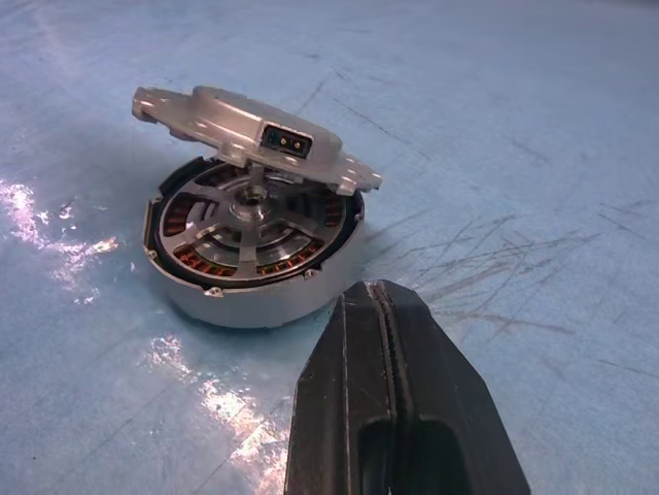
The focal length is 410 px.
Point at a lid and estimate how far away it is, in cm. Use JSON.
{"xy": [248, 131], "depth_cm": 13.7}
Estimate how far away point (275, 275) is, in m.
0.151
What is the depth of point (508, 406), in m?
0.149
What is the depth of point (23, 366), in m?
0.171
